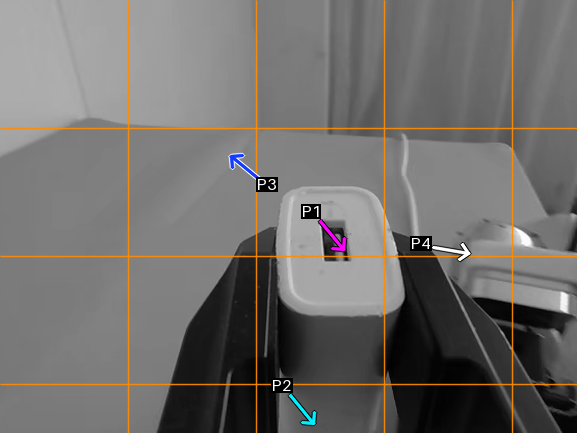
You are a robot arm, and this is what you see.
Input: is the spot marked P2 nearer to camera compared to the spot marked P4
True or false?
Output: True.
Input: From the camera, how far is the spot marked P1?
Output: 79 mm.
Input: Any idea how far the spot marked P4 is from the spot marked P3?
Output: 494 mm.
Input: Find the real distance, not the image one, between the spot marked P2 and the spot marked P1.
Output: 39 mm.
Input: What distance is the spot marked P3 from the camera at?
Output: 640 mm.
